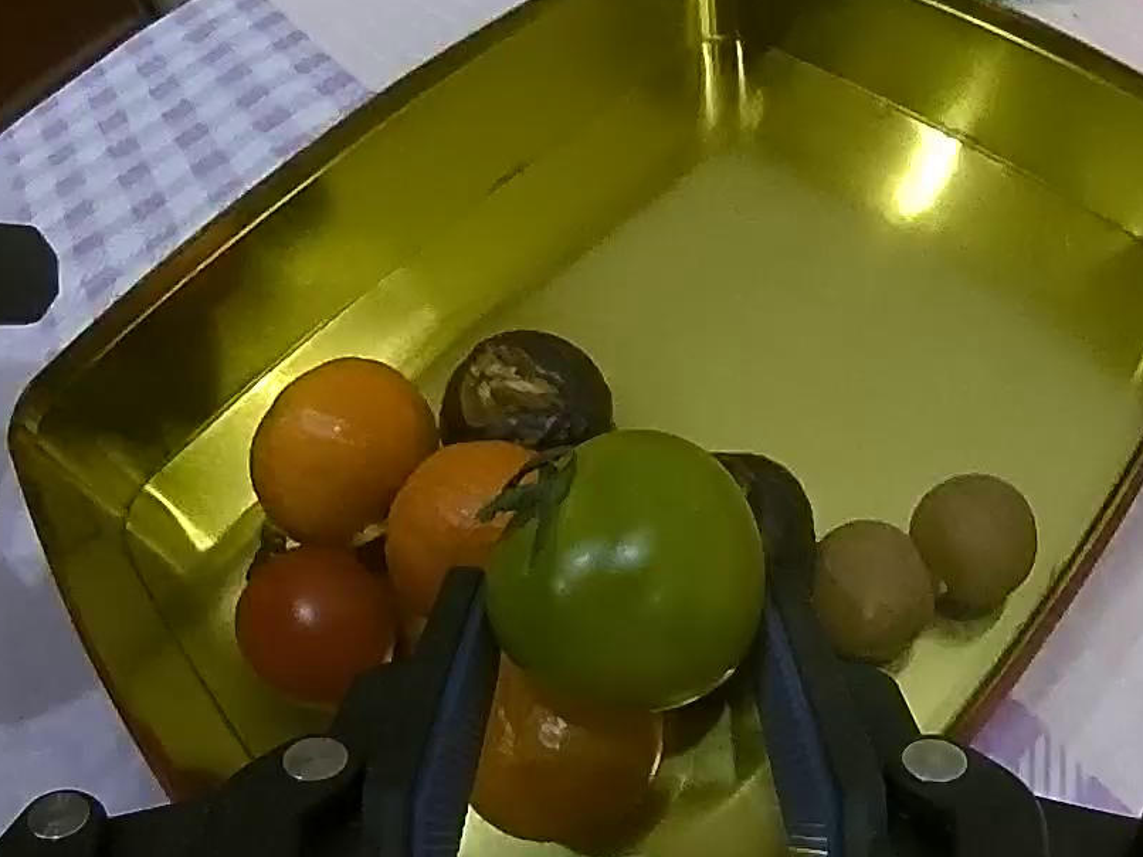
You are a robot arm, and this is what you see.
If this photo were flipped horizontally, which side would the gold tin at (847, 222) be on, right or left?
=> left
Copying the photo's arrangement of the dark fruit at (532, 388) and the small red tomato at (312, 612) onto a shelf, which side would the small red tomato at (312, 612) occupy, right or left?
=> left
Pulled directly away from the camera, would the small red tomato at (312, 612) lead the way ahead of the green tomato at (627, 573)?
=> yes
Would the small red tomato at (312, 612) have a smaller row number than the dark fruit at (532, 388) in an image array where row 0 is the top?
=> no
If a robot misplaced the dark fruit at (532, 388) onto the small red tomato at (312, 612)'s location, which direction in the image fixes it, right or left?
=> right
If a flash went off at the camera, which object would its light reach first, the dark fruit at (532, 388) or the green tomato at (627, 573)?
=> the green tomato
